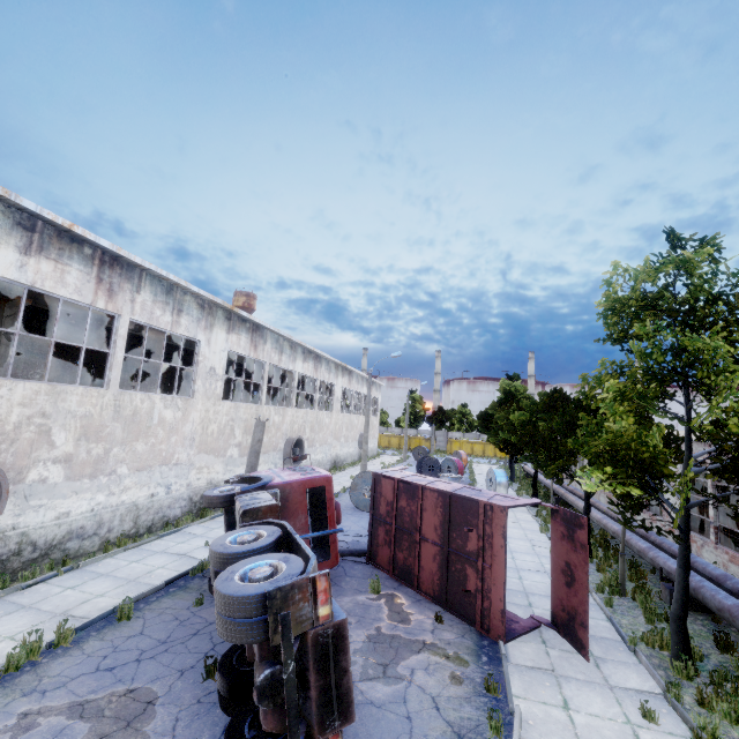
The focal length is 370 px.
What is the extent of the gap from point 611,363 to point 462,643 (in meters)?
7.51

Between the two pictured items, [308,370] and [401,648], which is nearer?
[401,648]

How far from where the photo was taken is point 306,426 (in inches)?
1111

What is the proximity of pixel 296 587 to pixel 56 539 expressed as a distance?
10.6 m

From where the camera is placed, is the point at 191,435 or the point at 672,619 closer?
the point at 672,619

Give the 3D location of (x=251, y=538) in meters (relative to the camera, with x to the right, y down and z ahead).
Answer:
(-2.16, 3.09, 6.74)

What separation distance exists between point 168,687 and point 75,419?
333 inches

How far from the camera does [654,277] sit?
350 inches

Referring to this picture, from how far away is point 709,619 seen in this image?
34.7 feet

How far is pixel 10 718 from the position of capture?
577 centimetres

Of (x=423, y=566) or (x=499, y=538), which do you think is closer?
(x=499, y=538)

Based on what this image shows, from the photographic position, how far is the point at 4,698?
616 cm

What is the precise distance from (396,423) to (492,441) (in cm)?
4278

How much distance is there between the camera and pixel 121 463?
13109 millimetres

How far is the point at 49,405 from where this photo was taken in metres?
10.8

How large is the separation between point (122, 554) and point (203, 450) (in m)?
5.49

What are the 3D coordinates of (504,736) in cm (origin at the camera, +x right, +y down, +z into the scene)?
(221, 603, 608)

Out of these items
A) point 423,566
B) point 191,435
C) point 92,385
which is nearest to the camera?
point 423,566

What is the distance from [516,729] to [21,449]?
518 inches

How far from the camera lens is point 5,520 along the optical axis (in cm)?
982

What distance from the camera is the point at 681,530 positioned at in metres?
8.37

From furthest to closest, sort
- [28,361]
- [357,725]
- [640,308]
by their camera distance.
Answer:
1. [28,361]
2. [640,308]
3. [357,725]

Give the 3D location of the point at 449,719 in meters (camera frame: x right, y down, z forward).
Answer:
(1.38, 6.01, 6.34)
